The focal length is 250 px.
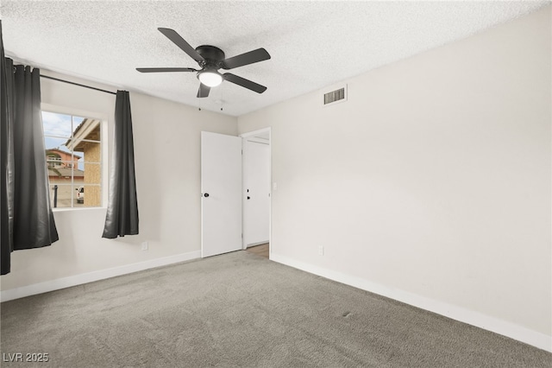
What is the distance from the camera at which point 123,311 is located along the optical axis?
7.98 feet

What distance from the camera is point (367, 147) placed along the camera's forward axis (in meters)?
2.96

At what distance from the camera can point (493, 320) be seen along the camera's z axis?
6.93 feet

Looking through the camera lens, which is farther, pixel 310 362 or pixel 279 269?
pixel 279 269

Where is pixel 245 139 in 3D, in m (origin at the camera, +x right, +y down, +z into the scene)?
(-0.58, -0.85, 4.79)

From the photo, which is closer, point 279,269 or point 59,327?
point 59,327

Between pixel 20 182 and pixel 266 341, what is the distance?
9.67 ft

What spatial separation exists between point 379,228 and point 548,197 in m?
1.36

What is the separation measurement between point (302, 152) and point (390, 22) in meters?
1.94

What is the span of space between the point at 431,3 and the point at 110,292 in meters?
4.10

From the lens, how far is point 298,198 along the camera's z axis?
374cm

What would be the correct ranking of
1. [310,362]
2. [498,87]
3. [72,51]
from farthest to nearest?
[72,51] > [498,87] > [310,362]

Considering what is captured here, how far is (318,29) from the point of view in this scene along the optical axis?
2.15 m

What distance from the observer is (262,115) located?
14.2ft

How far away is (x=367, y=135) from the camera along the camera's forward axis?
2.96m

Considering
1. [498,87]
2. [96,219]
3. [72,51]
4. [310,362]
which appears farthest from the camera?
[96,219]

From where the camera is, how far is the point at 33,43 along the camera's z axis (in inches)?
93.0

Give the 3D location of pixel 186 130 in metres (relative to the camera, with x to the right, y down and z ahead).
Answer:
(-1.48, -0.88, 4.15)

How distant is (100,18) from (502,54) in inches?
130

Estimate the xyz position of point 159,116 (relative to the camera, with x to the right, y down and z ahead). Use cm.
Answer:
(-178, -104, 385)

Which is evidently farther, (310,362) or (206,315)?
(206,315)

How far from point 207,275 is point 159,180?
1.60 meters

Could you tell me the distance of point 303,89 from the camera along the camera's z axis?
11.4 ft
